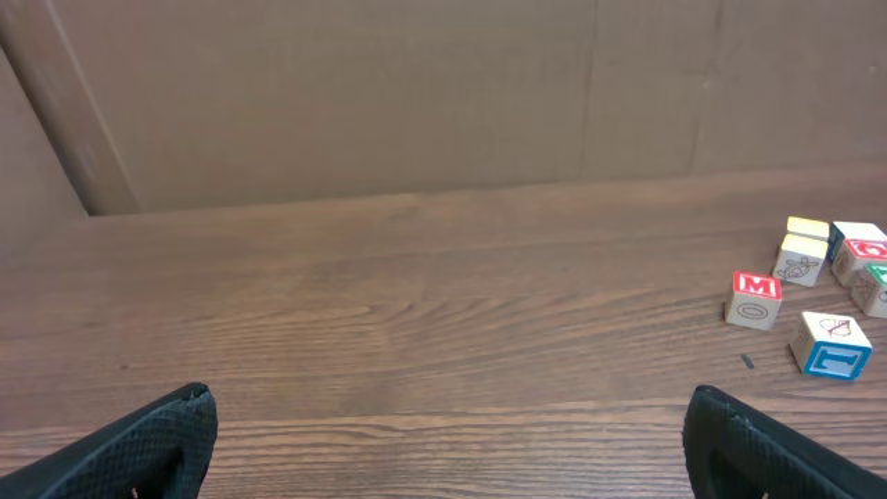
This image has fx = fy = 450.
In the camera image, which side of the cube @ (801,250), left or right, is the one farther from the gripper? right
Would pulling the block @ (829,345) to the left bring it closer to the centre of the photo? yes
If a vertical line through the gripper splits the frame and I delete the piece holding the block @ (829,345), is it the left or right piece that gets deleted? right
